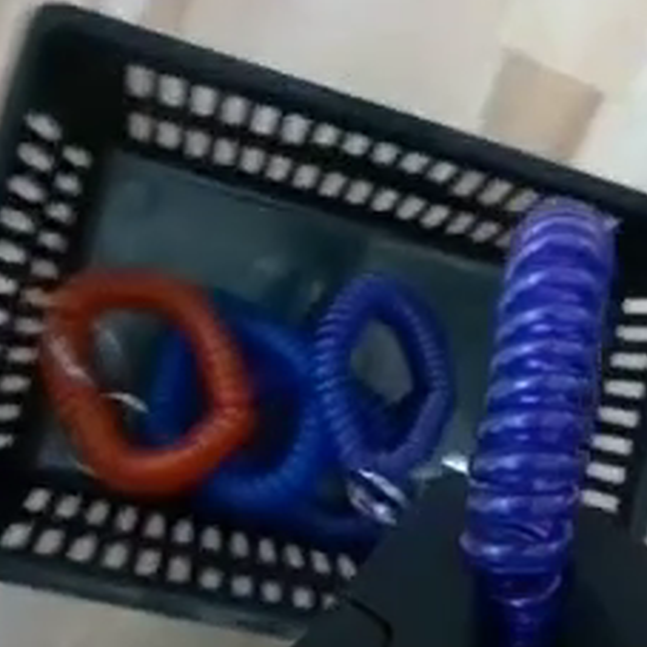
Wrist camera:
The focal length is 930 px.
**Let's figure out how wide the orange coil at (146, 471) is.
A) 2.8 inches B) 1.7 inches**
B

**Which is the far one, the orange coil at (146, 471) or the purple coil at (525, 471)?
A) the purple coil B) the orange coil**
B

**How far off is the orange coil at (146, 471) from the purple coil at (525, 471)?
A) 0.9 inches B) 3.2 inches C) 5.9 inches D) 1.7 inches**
C

